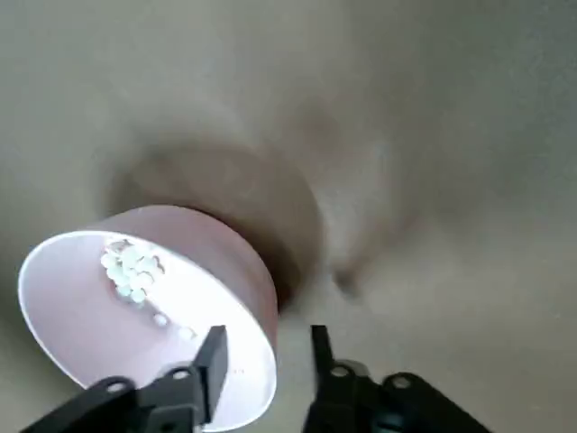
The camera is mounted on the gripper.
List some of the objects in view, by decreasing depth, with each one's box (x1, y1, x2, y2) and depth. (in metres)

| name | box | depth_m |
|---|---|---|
| small white ball | [178, 327, 196, 340] | 0.203 |
| small white ball | [153, 313, 169, 327] | 0.201 |
| small white ball | [131, 289, 146, 304] | 0.194 |
| small white ball | [116, 285, 133, 298] | 0.192 |
| small white ball | [113, 272, 130, 286] | 0.188 |
| small white ball | [135, 272, 154, 289] | 0.186 |
| small white ball | [106, 264, 124, 281] | 0.185 |
| small white ball | [100, 253, 118, 269] | 0.181 |
| small white ball | [120, 245, 142, 268] | 0.180 |
| small white ball | [134, 243, 152, 257] | 0.176 |
| pink cup | [18, 206, 278, 431] | 0.169 |

